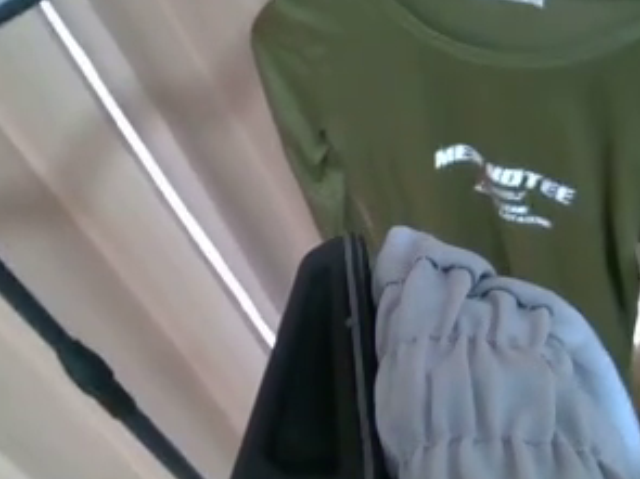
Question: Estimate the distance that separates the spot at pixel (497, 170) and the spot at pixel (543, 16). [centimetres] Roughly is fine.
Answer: Close to 16 centimetres.

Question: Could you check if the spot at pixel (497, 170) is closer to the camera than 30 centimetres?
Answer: nope

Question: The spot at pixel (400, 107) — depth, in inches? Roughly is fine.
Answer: 27 inches.

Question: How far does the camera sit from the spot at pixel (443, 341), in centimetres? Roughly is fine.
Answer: It's roughly 9 centimetres from the lens.

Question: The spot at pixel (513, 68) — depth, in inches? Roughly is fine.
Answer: Maybe 23 inches.

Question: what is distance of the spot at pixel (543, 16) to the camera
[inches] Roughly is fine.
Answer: It's 21 inches away.

